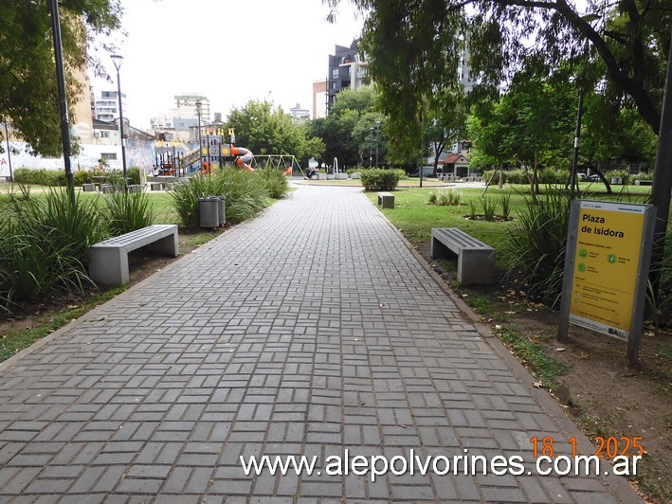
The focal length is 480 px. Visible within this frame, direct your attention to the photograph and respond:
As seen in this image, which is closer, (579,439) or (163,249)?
(579,439)

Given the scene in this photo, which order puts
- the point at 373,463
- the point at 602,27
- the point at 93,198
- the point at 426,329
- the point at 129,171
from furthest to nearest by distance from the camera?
the point at 129,171, the point at 602,27, the point at 93,198, the point at 426,329, the point at 373,463

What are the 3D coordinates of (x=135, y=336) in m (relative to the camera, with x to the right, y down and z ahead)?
(-1.97, 0.83, 4.76)

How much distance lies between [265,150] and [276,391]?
5647 centimetres

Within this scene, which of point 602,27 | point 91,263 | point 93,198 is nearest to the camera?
point 91,263

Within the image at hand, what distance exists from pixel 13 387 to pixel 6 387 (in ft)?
0.23

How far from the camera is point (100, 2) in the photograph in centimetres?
1308

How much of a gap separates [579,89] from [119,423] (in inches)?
476

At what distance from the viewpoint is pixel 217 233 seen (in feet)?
38.4

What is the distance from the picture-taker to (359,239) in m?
11.1

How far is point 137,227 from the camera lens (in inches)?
347

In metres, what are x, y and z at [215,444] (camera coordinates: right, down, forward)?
(-0.72, 1.16, 2.91)

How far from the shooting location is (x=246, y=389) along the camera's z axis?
3626mm

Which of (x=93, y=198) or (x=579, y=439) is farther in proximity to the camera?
(x=93, y=198)

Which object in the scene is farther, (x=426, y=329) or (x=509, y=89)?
(x=509, y=89)

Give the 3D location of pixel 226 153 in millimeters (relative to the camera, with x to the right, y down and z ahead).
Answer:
(-10286, -9266, 45322)

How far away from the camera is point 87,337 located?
4.73 metres

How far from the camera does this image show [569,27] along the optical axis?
33.9ft

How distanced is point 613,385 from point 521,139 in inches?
911

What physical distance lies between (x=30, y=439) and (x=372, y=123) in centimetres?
6432

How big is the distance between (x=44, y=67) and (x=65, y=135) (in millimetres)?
7972

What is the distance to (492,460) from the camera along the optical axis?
2788mm

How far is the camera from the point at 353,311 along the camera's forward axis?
5672mm
